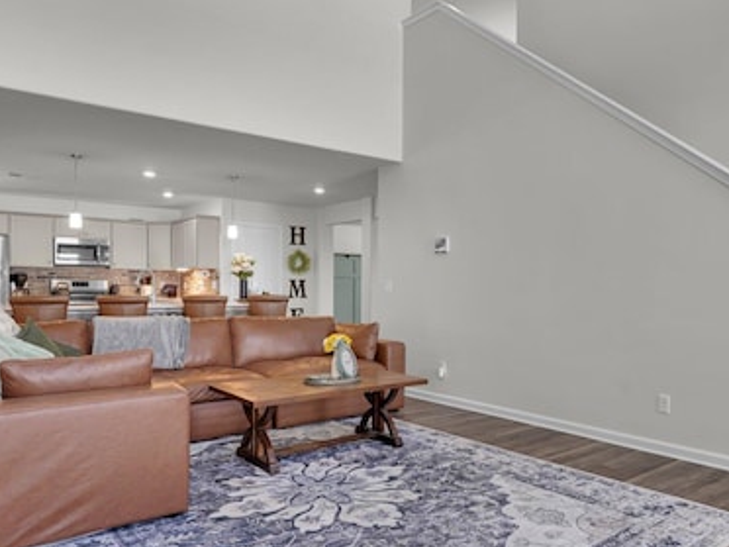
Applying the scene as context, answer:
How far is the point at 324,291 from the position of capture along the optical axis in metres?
10.2

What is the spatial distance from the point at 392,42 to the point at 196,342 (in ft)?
11.8

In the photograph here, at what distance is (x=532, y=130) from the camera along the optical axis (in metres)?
4.69

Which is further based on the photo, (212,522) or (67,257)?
(67,257)

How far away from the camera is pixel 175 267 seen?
386 inches

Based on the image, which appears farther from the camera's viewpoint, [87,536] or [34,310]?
[34,310]

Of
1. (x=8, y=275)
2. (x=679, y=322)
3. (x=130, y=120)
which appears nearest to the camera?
(x=679, y=322)

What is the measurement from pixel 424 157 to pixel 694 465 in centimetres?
375

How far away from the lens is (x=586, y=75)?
224 inches

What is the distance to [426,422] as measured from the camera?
4.74 m

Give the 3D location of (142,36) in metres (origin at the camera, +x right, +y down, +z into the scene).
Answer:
(-1.67, -1.83, 4.89)

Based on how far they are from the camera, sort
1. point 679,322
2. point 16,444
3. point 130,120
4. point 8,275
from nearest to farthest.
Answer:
point 16,444
point 679,322
point 130,120
point 8,275

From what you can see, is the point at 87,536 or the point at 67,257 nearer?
the point at 87,536

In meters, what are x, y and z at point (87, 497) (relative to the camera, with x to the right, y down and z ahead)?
(-1.16, 0.96, 2.69)

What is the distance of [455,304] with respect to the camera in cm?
546

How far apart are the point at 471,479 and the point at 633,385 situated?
4.82 ft

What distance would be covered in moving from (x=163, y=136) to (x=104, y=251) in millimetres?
4380

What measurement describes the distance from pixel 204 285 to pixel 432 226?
4893mm

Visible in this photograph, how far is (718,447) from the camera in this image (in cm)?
339

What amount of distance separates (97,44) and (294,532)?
3.86 m

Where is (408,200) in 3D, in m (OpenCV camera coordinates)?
(0.49, -0.75, 6.12)

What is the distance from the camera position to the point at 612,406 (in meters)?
4.02

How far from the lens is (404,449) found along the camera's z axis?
155 inches
